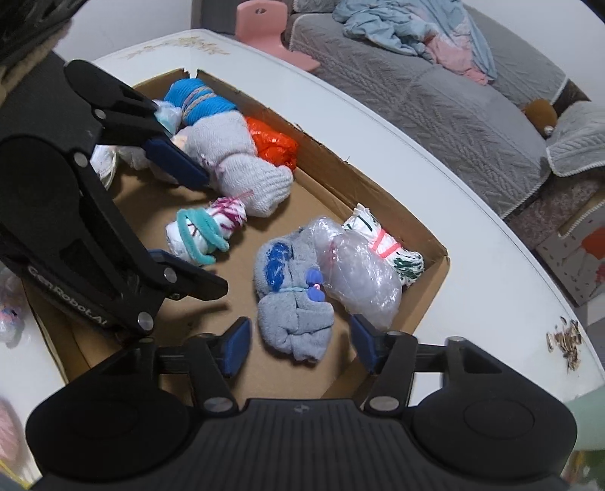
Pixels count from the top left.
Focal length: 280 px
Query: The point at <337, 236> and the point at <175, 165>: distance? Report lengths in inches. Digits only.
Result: 4.4
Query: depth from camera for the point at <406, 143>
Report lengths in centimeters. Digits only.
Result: 31.1
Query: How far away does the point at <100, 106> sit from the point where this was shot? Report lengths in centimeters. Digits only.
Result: 10.2
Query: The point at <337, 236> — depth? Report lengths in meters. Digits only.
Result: 0.169
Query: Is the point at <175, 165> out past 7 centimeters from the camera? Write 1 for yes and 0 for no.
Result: 1
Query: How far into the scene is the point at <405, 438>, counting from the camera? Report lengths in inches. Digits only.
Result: 1.7
